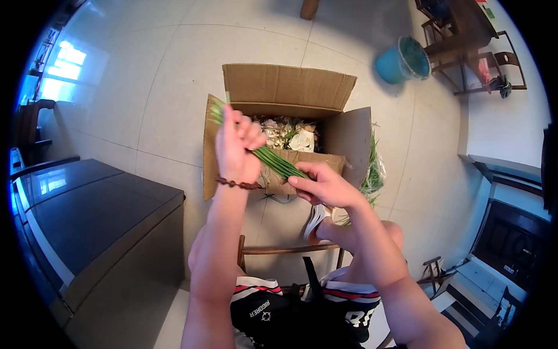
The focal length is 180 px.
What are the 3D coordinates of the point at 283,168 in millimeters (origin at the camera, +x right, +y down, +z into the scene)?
(1, -4, 312)

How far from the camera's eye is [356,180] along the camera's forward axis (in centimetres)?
47.0

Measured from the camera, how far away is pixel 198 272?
9.67 inches

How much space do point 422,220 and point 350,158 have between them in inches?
44.29

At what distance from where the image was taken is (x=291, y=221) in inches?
35.86

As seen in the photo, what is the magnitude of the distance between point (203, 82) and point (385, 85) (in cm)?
101.3

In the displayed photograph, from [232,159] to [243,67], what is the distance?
0.897 feet

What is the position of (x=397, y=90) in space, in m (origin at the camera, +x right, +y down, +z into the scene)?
(0.715, -0.504, 0.869)

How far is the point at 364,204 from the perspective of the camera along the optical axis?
298mm

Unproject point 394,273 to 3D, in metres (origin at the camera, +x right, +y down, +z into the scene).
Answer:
(0.229, 0.212, 0.269)

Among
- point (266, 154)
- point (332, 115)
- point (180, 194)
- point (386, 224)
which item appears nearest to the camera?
point (266, 154)

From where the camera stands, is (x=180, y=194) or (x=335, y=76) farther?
(x=180, y=194)

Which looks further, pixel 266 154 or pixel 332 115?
pixel 332 115

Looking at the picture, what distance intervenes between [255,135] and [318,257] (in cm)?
100.6

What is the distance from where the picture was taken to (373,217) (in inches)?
11.89

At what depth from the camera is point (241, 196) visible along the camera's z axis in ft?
0.939

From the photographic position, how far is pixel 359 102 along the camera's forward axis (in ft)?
2.841

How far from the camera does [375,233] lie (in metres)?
0.304

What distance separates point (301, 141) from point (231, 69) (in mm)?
355

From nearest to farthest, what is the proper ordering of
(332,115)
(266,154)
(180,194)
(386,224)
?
1. (266,154)
2. (386,224)
3. (332,115)
4. (180,194)

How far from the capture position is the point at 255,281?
0.396m

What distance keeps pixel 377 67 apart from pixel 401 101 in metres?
0.266
